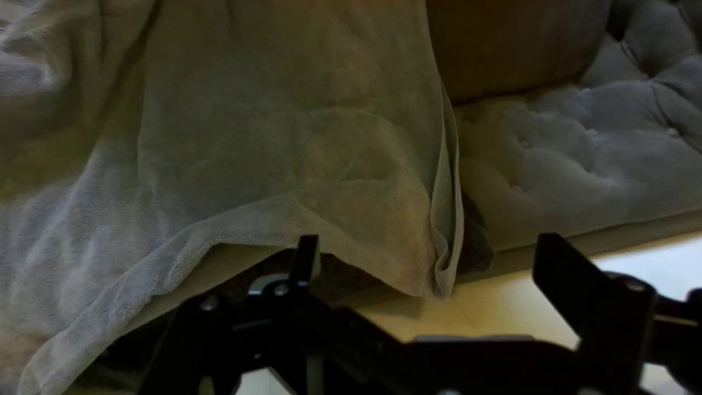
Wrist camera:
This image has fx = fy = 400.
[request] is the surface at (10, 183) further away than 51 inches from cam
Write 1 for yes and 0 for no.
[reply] 0
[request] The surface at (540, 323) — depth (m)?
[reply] 0.695 meters.
